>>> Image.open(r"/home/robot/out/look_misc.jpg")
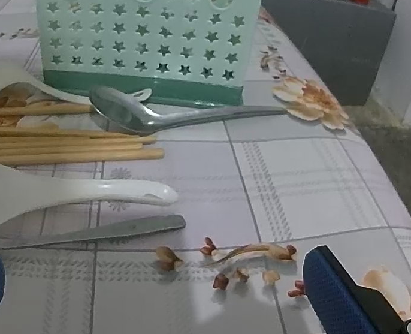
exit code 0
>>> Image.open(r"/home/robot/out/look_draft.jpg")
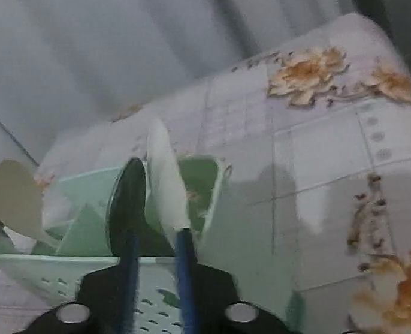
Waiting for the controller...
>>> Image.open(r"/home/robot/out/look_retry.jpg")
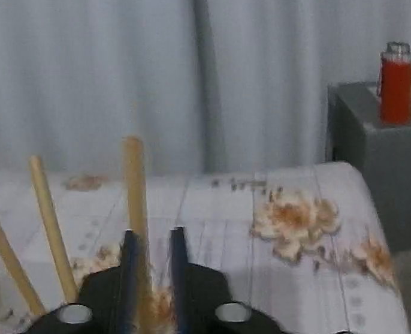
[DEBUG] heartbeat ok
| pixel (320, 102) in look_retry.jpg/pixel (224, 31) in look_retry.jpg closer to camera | pixel (224, 31) in look_retry.jpg |
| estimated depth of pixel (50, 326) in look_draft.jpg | 70 mm |
